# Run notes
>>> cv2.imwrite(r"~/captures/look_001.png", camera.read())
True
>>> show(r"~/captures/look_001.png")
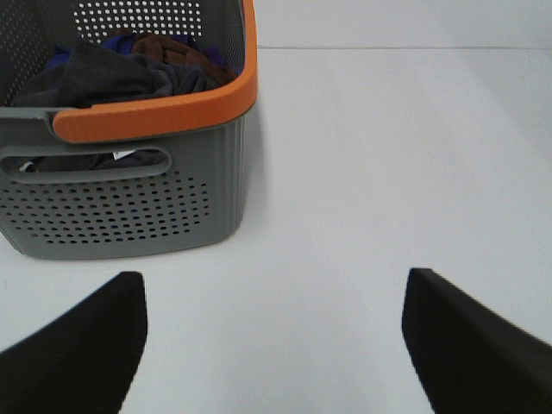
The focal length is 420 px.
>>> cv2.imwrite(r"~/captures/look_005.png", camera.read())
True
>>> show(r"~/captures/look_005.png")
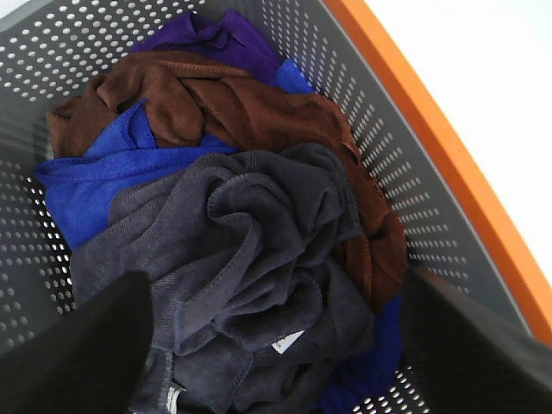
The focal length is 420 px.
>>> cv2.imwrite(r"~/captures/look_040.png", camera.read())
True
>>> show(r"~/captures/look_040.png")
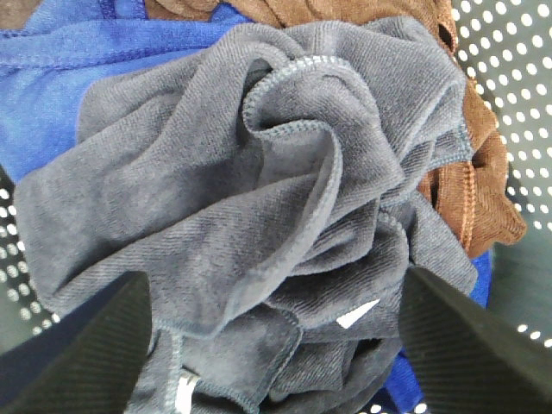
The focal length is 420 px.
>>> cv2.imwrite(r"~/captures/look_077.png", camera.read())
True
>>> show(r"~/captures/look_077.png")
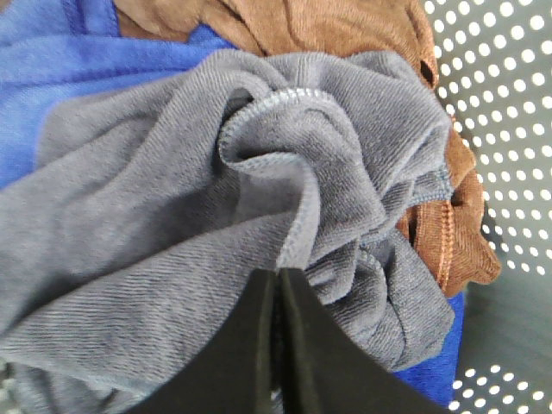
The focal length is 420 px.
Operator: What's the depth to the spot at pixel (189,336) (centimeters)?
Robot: 16.1 centimetres
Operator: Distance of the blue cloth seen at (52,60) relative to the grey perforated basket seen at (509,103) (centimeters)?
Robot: 20.2 centimetres
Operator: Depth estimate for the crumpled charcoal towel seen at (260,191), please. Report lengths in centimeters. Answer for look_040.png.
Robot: 17.5 centimetres
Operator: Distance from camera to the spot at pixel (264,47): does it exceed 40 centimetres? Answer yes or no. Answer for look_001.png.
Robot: yes
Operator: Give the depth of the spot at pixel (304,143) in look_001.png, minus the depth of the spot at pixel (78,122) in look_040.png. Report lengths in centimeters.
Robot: 37.4 centimetres
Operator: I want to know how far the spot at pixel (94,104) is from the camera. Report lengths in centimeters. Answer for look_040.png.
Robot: 18.3 centimetres
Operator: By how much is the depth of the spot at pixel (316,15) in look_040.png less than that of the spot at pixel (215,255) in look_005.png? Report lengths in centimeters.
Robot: 7.4 centimetres
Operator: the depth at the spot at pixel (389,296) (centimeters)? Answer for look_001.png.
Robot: 41.7 centimetres
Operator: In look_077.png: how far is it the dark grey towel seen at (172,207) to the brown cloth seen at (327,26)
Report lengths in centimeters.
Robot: 10.8 centimetres
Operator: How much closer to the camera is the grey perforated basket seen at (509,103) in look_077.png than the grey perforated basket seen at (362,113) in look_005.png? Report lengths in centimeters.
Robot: 8.4 centimetres
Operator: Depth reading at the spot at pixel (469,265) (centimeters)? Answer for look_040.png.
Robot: 21.1 centimetres
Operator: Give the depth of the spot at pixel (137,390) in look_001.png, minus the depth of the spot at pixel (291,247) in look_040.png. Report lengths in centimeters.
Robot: 20.7 centimetres
